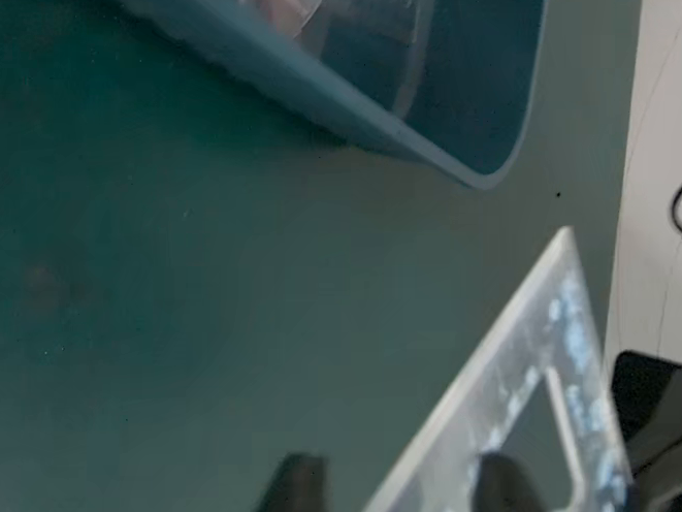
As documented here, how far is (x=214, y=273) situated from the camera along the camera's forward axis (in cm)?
25.5

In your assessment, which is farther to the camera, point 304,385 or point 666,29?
point 666,29

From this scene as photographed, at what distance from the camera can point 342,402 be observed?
33.3cm

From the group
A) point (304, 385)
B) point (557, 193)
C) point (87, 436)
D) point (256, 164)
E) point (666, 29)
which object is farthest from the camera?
point (666, 29)

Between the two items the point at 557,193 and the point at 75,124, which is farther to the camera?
the point at 557,193

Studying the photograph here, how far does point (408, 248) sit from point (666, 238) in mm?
464

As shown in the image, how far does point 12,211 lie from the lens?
0.631 ft

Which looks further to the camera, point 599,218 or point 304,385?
point 599,218

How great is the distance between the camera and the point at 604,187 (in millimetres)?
661

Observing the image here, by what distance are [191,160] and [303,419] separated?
12.3cm

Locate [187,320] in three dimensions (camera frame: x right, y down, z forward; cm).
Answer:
(-5.1, 1.8, 24.9)

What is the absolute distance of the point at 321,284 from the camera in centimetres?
30.7

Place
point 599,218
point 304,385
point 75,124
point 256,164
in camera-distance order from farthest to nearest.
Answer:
point 599,218
point 304,385
point 256,164
point 75,124

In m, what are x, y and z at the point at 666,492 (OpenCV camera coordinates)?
(0.077, 0.051, 0.170)

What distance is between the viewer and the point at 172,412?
9.89 inches

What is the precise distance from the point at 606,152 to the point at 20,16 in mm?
579

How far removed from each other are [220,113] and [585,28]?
427 mm

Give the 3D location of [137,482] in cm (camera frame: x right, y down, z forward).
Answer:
(-6.3, 6.4, 24.5)

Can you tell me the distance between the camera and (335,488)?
339 mm

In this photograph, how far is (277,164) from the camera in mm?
272

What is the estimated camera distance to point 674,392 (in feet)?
0.654

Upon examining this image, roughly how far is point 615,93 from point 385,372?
1.463 ft

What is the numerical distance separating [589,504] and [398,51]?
0.210 metres
